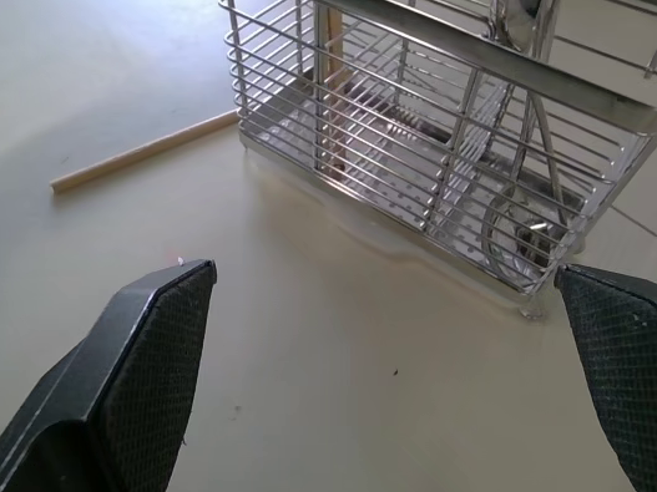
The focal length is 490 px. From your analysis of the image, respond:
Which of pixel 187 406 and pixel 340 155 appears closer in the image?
pixel 187 406

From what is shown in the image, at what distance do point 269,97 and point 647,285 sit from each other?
10.99 inches

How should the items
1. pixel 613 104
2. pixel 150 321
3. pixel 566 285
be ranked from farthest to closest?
1. pixel 613 104
2. pixel 566 285
3. pixel 150 321

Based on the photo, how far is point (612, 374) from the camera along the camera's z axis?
0.274 ft

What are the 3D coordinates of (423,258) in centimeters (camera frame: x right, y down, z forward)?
(5.6, 0.8, 29.4)

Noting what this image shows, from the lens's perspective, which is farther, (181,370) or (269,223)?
(269,223)

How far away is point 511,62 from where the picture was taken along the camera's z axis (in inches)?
6.73

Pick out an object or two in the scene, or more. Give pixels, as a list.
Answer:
- basket (443,108)

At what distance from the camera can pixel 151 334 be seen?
70mm

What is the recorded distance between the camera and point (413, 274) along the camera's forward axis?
0.289 meters

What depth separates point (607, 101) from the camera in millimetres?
162

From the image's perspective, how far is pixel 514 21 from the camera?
17.1cm

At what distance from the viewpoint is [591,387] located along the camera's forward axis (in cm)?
9.1

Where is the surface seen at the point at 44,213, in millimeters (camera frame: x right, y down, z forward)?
(-181, -21, 304)

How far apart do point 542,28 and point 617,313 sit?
0.435ft

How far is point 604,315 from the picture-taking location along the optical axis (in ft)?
0.287

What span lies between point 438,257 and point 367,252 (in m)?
0.042

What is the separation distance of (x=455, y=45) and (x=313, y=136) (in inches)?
6.03
